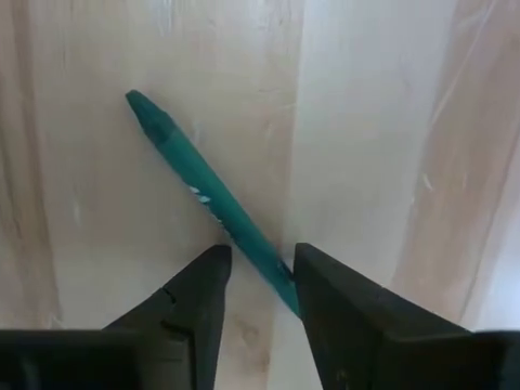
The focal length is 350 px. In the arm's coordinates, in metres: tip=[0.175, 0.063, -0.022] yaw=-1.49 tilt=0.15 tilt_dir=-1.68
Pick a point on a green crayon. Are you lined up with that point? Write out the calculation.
Green crayon: at (208, 200)
Going straight down, the gripper lands at: (259, 257)
Offset right in the picture ≈ -0.016 m
Offset up in the picture ≈ 0.022 m
Picture right, in the arm's axes = (cos(yaw), sin(yaw)) = (cos(-1.49), sin(-1.49)) = (0.081, -0.997)
Picture up, in the arm's axes = (-sin(yaw), cos(yaw)) = (0.997, 0.081)
Move = offset right · picture right + offset up · picture up = -0.016 · (0.081, -0.997) + 0.022 · (0.997, 0.081) = (0.021, 0.018) m
Goal = tip + move = (0.175, 0.063) + (0.021, 0.018) = (0.196, 0.081) m
Length of the move = √(0.021² + 0.018²) = 0.028 m
Lined up (within 0.02 m)? 0.028 ≥ 0.02, so no
